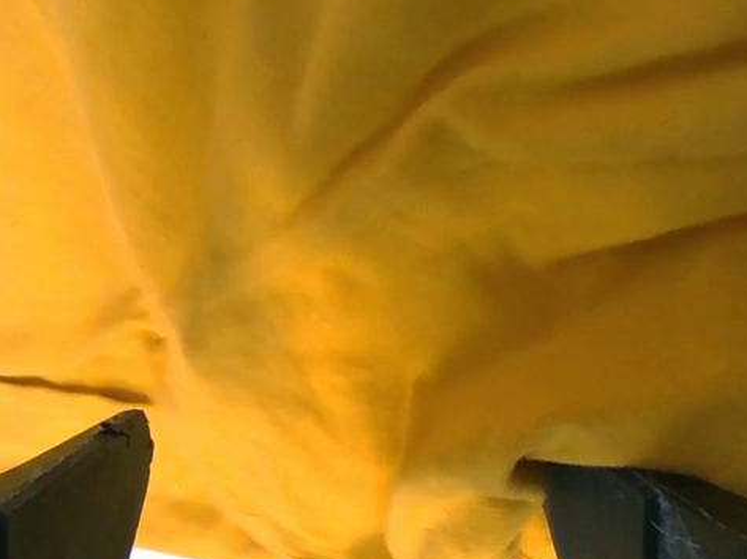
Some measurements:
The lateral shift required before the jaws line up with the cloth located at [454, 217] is 0.021 meters right.
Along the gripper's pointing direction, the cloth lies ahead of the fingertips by 0.009 meters.
